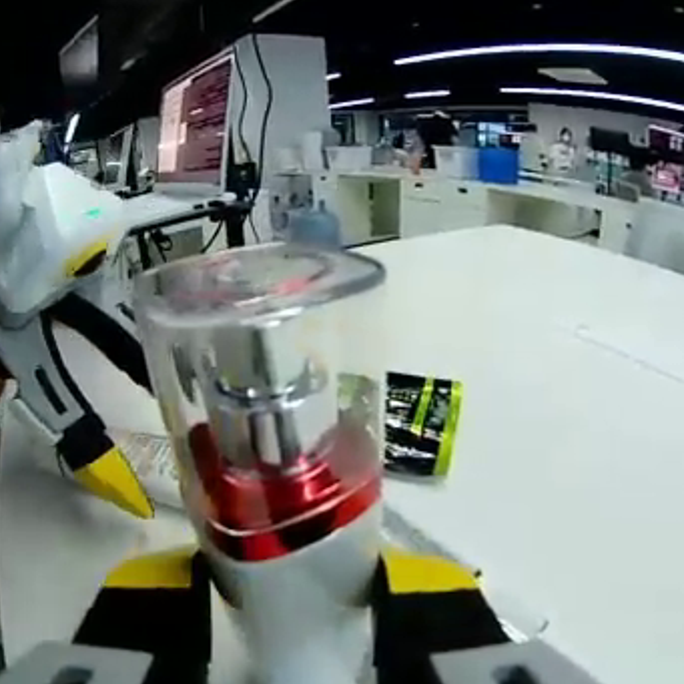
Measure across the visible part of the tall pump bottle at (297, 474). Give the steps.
Actual size ≈ 3.8 cm
Edge pixels: (179, 473), (382, 475)
Size in pixels = √((382 - 179)² + (475 - 473)²) = 203 px
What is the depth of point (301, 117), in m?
4.20
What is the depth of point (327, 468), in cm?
7.0
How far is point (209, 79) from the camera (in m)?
0.56
